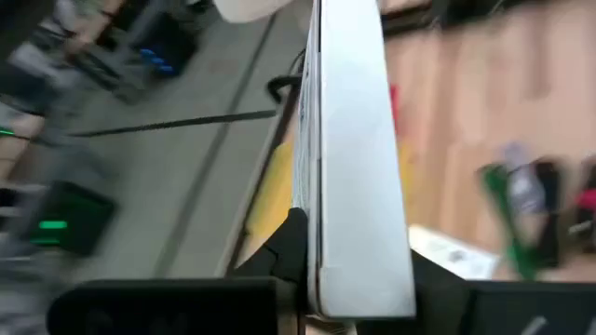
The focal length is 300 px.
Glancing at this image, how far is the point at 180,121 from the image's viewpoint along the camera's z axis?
2826mm

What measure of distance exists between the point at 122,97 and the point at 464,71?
3.93 meters

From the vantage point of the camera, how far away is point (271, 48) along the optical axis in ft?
8.68

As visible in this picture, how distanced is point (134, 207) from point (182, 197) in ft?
1.85

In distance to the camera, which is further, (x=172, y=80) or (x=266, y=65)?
(x=172, y=80)

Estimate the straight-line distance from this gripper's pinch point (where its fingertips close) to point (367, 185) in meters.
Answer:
0.05

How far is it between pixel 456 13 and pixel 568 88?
0.26 metres

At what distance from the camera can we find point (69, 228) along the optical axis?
7.385 ft

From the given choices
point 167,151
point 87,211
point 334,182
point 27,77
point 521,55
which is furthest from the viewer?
point 27,77

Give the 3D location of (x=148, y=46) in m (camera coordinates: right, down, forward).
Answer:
(-1.527, -1.255, 3.011)

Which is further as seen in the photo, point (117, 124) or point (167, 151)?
point (117, 124)

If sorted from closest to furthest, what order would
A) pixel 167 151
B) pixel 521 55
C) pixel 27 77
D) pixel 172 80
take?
pixel 521 55
pixel 167 151
pixel 172 80
pixel 27 77

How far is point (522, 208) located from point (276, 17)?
2984 millimetres

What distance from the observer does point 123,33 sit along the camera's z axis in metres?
3.09

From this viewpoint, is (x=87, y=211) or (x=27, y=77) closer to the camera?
(x=87, y=211)

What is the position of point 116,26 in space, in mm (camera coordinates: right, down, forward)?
(-1869, -1470, 3041)

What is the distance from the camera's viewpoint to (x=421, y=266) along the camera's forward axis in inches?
2.54

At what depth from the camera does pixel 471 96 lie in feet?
1.71

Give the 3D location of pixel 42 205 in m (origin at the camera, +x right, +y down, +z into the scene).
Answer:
(-1.843, 0.247, 2.132)

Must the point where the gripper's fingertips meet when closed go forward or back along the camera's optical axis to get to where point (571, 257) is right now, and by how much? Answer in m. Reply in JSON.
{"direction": "forward", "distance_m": 0.244}

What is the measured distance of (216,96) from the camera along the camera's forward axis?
270.9cm

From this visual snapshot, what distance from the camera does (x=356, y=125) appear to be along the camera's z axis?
2.57 inches

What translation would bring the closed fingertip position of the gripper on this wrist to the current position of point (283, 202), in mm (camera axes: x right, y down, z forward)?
(-43, 45, 497)

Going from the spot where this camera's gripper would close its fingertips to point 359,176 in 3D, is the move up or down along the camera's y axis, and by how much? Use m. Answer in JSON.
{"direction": "up", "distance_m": 0.018}

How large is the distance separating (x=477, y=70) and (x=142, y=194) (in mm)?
2593

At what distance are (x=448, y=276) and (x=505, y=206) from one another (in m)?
0.42

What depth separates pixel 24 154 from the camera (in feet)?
7.51
